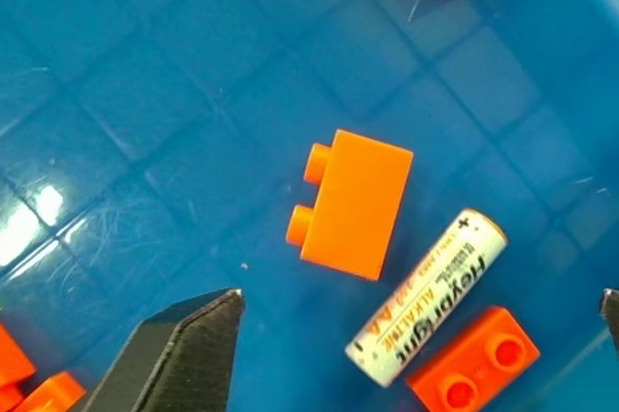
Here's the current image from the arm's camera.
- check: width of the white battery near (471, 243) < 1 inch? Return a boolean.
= true
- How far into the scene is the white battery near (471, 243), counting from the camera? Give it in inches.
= 5.5
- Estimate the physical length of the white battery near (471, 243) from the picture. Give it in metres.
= 0.052
